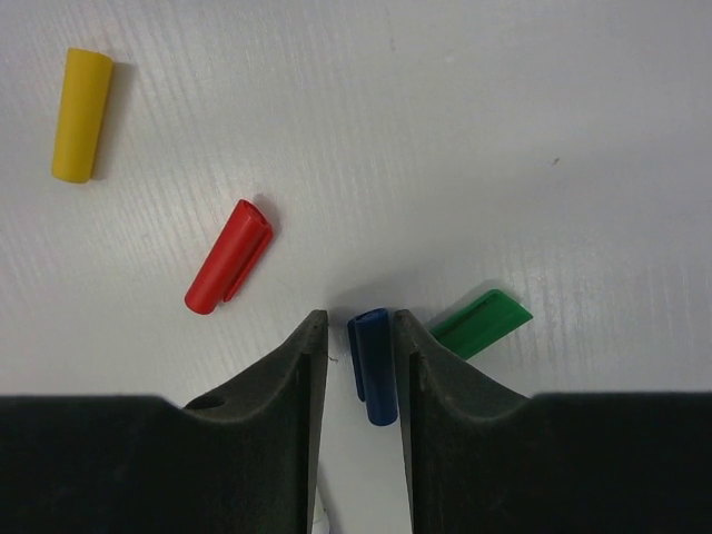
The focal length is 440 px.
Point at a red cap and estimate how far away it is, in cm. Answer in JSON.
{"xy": [246, 236], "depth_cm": 13.9}
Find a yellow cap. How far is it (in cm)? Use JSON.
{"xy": [87, 71], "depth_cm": 13.1}
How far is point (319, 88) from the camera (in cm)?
13.4
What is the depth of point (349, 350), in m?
0.156
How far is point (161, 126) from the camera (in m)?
0.142
